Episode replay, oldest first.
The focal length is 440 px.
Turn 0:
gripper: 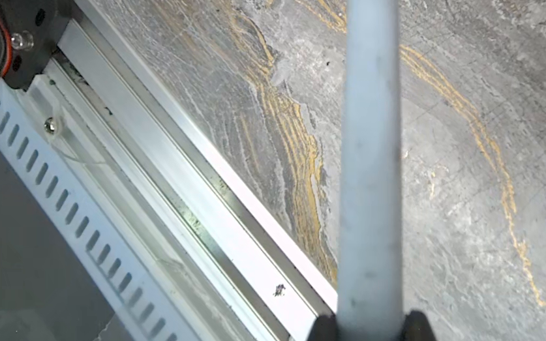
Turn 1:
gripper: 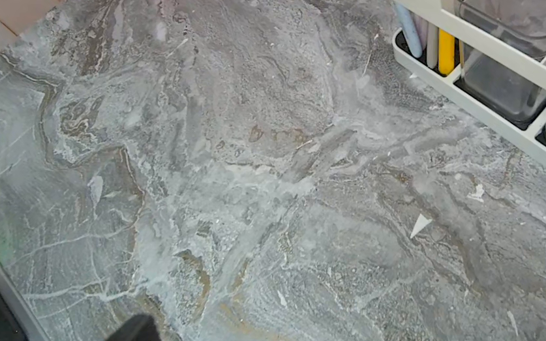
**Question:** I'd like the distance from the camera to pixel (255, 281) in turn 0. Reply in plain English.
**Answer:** About 0.266 m from the camera.

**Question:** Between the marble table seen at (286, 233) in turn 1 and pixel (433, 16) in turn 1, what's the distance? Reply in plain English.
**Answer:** Roughly 0.197 m in a straight line.

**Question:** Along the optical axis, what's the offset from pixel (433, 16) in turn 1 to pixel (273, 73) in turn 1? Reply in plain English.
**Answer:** Around 0.159 m deeper.

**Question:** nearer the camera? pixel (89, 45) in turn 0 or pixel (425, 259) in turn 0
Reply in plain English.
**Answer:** I'd say pixel (425, 259) in turn 0.

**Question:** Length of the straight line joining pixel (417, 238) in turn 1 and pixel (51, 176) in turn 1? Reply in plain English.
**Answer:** They're about 0.366 m apart.

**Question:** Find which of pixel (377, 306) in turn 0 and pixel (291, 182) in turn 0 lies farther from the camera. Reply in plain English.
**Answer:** Pixel (291, 182) in turn 0 is the more distant one.

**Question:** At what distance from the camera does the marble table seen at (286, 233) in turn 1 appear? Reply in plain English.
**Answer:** Close to 0.370 m.

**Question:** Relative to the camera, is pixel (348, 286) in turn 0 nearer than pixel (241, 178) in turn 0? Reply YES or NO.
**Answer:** YES

